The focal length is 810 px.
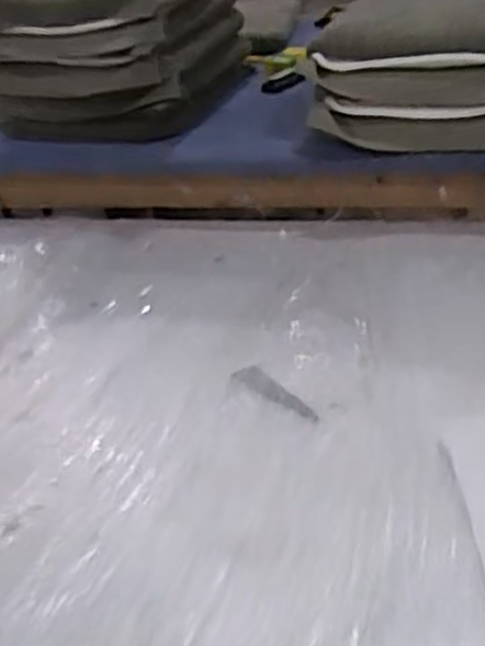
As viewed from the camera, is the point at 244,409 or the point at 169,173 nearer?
the point at 244,409

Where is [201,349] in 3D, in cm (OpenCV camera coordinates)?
(-6.0, 3.7, 123.0)

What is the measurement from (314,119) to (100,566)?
819 millimetres

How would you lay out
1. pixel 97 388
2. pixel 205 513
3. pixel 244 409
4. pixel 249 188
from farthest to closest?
pixel 249 188 → pixel 97 388 → pixel 244 409 → pixel 205 513

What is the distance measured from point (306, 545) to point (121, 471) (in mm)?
272

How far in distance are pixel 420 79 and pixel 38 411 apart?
2.649ft

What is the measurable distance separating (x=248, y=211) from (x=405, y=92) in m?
0.41

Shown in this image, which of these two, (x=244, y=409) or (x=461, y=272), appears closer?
(x=244, y=409)

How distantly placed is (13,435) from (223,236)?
57.4 cm

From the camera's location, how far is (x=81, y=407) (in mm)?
1174

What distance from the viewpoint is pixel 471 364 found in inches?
41.89

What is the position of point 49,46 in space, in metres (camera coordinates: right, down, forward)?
(-0.366, -0.524, 1.521)

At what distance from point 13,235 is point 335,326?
2.581 ft

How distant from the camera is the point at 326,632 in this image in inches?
32.32

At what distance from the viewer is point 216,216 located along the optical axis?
1.64m

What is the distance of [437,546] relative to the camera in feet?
2.86

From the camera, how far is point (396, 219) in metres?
1.50

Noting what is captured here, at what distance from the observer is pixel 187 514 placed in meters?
0.97

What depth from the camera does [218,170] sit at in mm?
1579

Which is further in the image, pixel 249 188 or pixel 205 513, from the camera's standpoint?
pixel 249 188

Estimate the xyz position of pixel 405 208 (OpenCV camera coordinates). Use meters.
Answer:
(0.304, -0.212, 1.485)

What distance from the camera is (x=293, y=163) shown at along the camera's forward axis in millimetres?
1483

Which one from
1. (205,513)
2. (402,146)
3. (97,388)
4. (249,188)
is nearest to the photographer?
(205,513)
